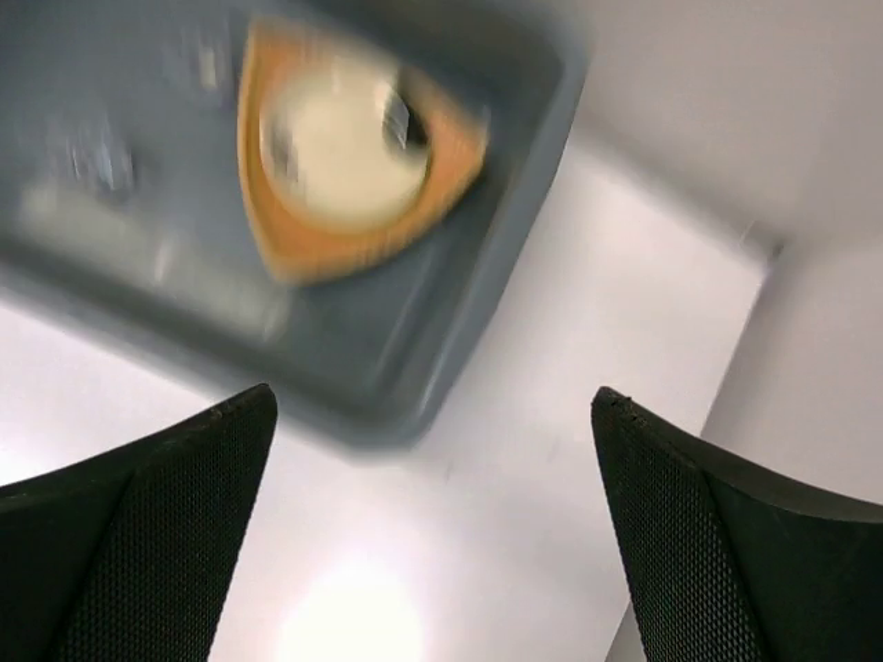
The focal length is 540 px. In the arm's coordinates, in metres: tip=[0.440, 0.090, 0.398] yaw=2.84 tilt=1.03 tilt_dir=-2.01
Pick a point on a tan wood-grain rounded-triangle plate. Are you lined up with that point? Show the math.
Tan wood-grain rounded-triangle plate: pixel (305, 248)
Going straight down, the gripper lands at: (360, 400)
Gap right in the image: about -0.052 m
Gap up in the image: about 0.127 m
Image right, in the arm's axes = (cos(yaw), sin(yaw)) = (cos(2.84), sin(2.84)) = (-0.955, 0.297)
Image up, in the arm's axes = (-sin(yaw), cos(yaw)) = (-0.297, -0.955)
Move = gap right * image right + gap up * image up = -0.052 * (-0.955, 0.297) + 0.127 * (-0.297, -0.955) = (0.012, -0.137) m
Goal = tip + move = (0.440, 0.090) + (0.012, -0.137) = (0.452, -0.047) m
Distance to move = sqrt(0.012^2 + (-0.137)^2) = 0.138 m
Lined up (within 0.02 m)? 0.138 >= 0.02, so no
